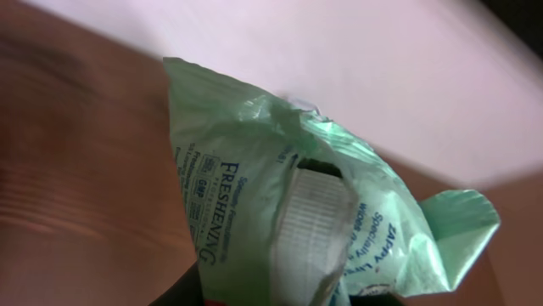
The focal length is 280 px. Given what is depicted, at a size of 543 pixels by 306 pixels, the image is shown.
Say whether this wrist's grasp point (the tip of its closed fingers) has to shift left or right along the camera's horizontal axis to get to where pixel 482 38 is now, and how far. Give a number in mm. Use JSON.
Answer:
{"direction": "right", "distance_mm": 363}

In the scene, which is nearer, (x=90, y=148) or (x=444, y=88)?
(x=90, y=148)

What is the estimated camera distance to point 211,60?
545 millimetres

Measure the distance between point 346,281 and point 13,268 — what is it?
441mm

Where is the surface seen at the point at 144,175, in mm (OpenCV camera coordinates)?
(-214, 36, 454)

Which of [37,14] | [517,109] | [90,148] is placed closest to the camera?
[90,148]

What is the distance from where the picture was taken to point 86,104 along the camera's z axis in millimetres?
452

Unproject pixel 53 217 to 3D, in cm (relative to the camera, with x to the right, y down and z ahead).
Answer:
(-30.0, 8.6, 36.9)

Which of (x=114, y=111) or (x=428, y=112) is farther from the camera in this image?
(x=428, y=112)

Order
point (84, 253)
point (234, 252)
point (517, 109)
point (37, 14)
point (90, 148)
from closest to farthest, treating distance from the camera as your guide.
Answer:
1. point (234, 252)
2. point (84, 253)
3. point (90, 148)
4. point (37, 14)
5. point (517, 109)

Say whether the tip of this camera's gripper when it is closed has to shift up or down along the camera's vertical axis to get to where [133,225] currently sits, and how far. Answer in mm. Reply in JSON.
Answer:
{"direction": "down", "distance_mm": 76}

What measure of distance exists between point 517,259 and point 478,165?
32.2 centimetres

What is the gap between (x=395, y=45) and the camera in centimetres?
49.2

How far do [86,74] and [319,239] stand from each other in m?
0.55

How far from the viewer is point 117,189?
0.42 m

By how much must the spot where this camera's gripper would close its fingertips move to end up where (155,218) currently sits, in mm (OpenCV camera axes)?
(-187, 70, 342)

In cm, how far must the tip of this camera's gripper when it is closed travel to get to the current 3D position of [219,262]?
3.3

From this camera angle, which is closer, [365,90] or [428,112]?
[365,90]

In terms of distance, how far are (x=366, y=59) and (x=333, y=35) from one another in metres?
0.09

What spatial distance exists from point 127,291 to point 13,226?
0.537 feet

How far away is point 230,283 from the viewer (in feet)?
0.21

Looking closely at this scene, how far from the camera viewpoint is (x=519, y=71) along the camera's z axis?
528 millimetres

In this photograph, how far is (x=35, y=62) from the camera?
0.44 meters

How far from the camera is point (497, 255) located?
89.6cm

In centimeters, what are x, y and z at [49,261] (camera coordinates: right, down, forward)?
(-28.9, 13.8, 35.0)

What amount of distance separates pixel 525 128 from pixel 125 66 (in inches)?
36.16

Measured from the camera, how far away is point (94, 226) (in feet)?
1.28
